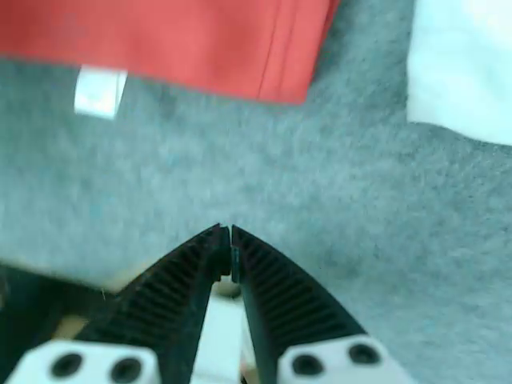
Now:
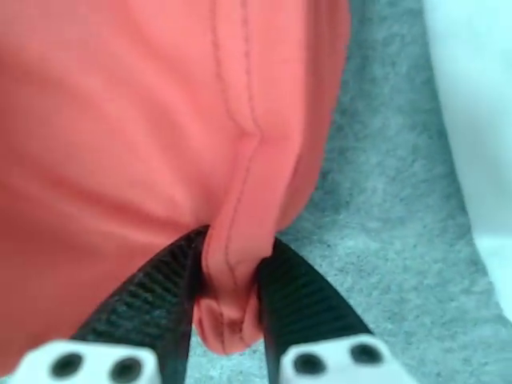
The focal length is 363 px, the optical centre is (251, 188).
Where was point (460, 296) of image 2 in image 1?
[380, 120]
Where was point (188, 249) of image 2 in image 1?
on the gripper
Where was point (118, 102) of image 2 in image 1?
out of view
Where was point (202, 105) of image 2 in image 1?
out of view
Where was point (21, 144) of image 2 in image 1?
out of view
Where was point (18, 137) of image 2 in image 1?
out of view
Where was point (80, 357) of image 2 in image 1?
on the gripper
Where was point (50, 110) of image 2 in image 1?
out of view
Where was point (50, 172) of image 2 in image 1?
out of view
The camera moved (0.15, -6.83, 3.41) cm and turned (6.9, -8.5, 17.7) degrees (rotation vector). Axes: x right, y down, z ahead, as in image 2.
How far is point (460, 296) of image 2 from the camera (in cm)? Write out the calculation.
Match in image 1: (380, 120)
Lens distortion: small
With the camera's turn undone = (380, 120) rotated by (-6.9, 8.5, -17.7) degrees = (418, 115)
Parallax in y = 115 - 296 = -181 px
Pixels from centre = 115 - 188 = -73 px
Depth = (focal length × move down - pixels from centre × move ahead) / parallax = (363 × (-6.83) - (-73) × 3.41) / (-181) = (-2479.29 - (-248.93)) / (-181) = -2230.36 / (-181) = 12.3 cm
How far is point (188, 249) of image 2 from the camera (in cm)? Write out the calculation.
Match in image 1: it moves with the camera, so can't triangulate
Estimated depth ≈ 11.3 cm
